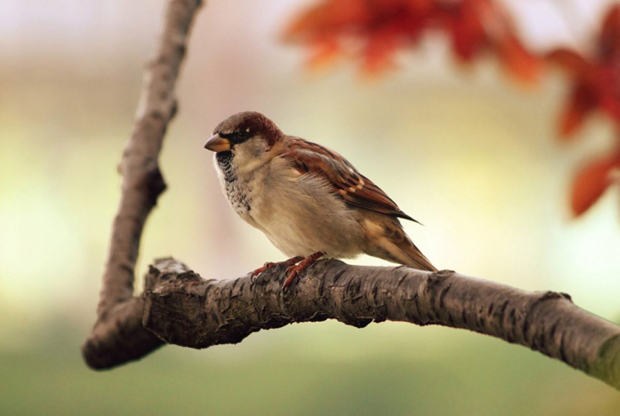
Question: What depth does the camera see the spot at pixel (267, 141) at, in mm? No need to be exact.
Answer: 609 mm

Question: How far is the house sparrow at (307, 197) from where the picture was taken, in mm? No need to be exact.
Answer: 595 mm

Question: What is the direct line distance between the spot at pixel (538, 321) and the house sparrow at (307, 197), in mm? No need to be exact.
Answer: 218 mm

